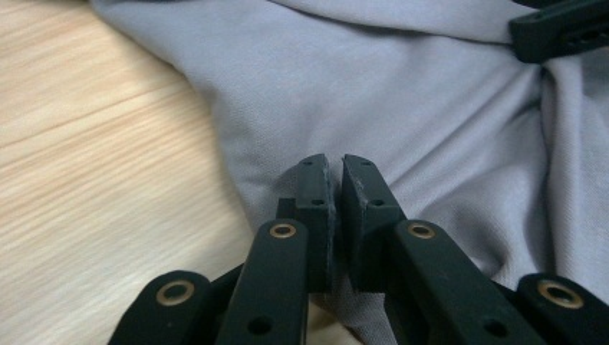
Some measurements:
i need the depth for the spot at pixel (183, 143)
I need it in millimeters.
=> Roughly 120 mm from the viewpoint.
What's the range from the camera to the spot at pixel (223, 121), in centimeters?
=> Depth: 10.4 cm.
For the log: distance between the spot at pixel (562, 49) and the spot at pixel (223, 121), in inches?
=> I get 6.1 in.
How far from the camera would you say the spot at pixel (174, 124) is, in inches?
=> About 4.9 in from the camera.
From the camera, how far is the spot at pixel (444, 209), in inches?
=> Roughly 4.0 in from the viewpoint.
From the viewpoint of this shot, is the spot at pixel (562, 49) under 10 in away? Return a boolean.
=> True
